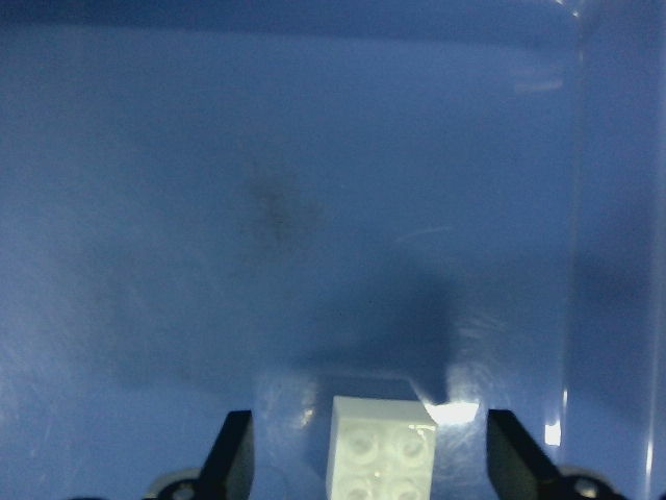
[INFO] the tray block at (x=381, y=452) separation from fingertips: 1.0 cm
